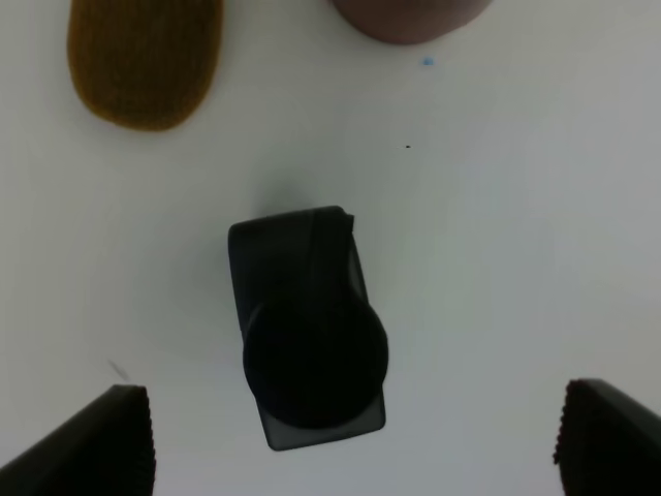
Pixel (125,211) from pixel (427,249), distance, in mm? Roughly 126 mm.
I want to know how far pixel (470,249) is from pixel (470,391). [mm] Roughly 62 mm.
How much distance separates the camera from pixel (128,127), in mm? Roughly 245 mm.
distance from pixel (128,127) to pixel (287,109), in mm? Roughly 63 mm.
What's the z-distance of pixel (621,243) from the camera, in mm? Roughly 275 mm.
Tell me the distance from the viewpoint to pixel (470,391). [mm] Roughly 274 mm.
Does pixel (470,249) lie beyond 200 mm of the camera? Yes.
